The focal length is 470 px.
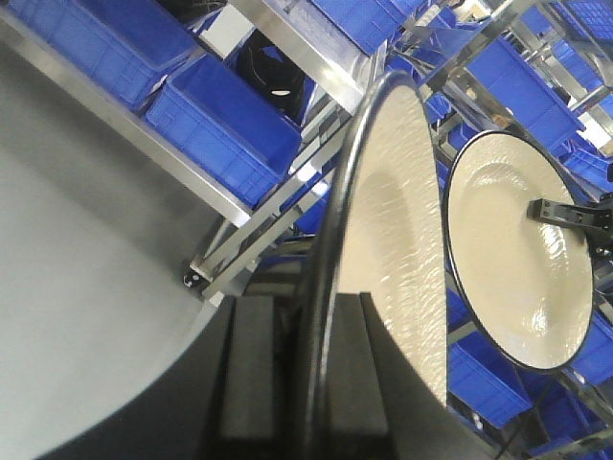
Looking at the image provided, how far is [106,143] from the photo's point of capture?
5.689ft

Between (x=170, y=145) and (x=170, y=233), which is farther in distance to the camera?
(x=170, y=233)

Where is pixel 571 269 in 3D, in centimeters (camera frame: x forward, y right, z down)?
(47.9, 27.8, 6.0)

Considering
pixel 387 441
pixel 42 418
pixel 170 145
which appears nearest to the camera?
pixel 387 441

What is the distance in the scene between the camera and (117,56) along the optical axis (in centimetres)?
121.5

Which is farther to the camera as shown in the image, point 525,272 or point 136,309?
point 136,309

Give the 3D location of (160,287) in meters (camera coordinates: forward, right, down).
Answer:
(1.491, -0.426, 0.242)

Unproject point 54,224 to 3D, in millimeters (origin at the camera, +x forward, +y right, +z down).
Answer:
(1392, -708, 42)

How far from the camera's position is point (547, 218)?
0.467 m

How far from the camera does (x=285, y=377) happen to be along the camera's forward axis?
0.289ft

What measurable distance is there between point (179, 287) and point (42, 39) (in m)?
0.807

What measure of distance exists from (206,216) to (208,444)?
1.798 meters

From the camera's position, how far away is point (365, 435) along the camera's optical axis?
2.81 inches

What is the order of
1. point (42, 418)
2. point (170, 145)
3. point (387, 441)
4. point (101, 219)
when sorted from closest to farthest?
point (387, 441), point (42, 418), point (170, 145), point (101, 219)

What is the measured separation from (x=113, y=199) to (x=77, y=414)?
70.8 centimetres

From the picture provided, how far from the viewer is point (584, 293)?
468 mm

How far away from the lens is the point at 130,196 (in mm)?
1645

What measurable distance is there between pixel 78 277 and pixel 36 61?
58.5 centimetres

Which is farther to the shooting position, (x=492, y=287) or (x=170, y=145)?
(x=170, y=145)

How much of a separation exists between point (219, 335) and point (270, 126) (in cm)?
131.0

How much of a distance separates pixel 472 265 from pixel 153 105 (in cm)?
102.7

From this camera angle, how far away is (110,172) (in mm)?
1656

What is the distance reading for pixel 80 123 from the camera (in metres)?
1.715
